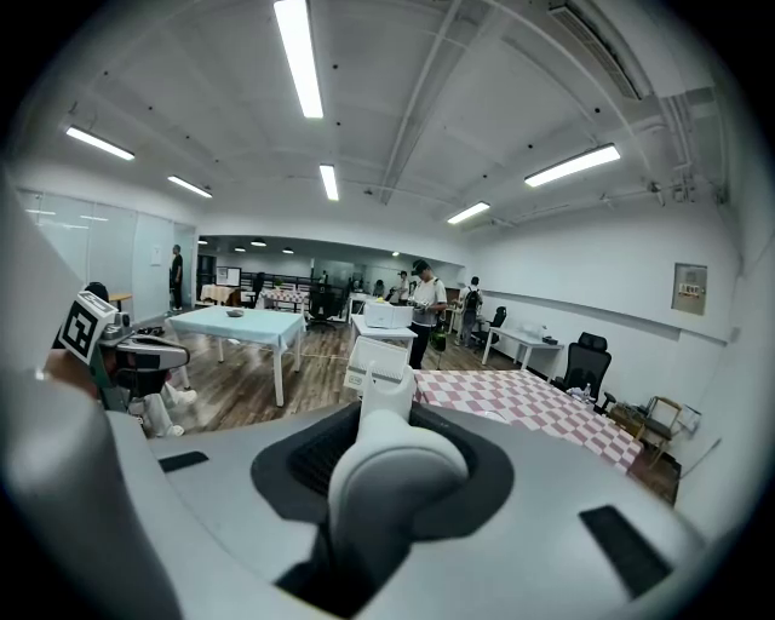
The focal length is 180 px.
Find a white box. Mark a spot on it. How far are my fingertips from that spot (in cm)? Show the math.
Where the fingertips would meet: at (375, 399), depth ≈ 10.7 cm
White box: at (378, 315), depth ≈ 191.3 cm
Forward = object depth - fingertip depth = 191.3 - 10.7 = 180.6 cm
Right of the fingertips ≈ -8.5 cm
Down from the fingertips ≈ -3.9 cm
Straight-line distance = √(forward² + right² + down²) = √(180.6² + (-8.5)² + (-3.9)²) = 180.8 cm
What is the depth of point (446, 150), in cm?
215.1
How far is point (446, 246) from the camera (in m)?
4.652
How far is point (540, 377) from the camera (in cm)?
261.3
